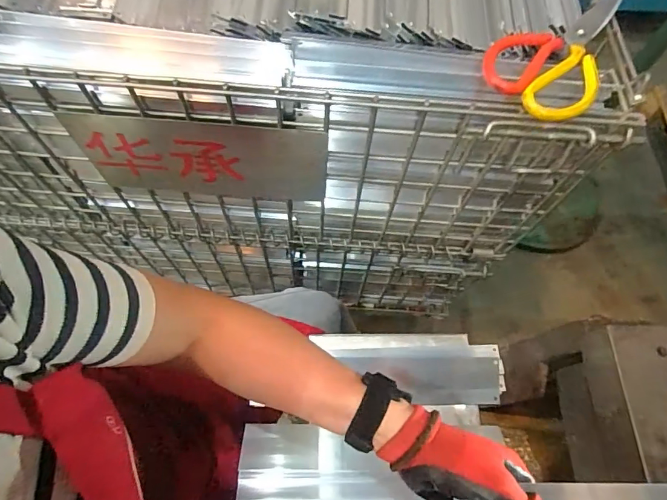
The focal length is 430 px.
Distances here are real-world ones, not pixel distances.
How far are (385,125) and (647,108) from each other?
1307mm

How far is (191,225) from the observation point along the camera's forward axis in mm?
712

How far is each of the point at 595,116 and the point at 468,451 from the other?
33.5 cm

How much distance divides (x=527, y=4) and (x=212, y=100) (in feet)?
2.047

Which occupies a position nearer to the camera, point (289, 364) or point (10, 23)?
point (289, 364)

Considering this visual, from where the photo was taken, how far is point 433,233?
0.692 m

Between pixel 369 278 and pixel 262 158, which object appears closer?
pixel 262 158

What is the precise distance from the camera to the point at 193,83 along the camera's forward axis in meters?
0.426

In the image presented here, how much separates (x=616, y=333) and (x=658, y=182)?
1130mm

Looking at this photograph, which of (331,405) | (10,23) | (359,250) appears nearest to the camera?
(331,405)

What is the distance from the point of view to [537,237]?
127.0cm

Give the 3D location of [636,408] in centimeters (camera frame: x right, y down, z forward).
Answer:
(30.4, 15.9, 44.2)

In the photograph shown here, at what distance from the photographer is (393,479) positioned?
0.514 metres

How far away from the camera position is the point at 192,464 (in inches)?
19.65

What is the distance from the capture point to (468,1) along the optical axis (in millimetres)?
767

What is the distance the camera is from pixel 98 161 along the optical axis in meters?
0.546

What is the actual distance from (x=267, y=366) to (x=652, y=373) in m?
0.399

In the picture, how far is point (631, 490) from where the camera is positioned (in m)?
0.356

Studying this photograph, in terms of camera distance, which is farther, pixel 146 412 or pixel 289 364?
pixel 146 412

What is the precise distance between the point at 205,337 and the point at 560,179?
45.7 cm

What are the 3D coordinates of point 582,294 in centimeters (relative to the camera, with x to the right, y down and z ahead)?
(69.7, 12.3, 122.4)

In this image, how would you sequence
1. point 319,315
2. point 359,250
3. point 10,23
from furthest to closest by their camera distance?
point 359,250 > point 319,315 > point 10,23

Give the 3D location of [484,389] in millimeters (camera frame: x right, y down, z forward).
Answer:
(198, 183, 574)
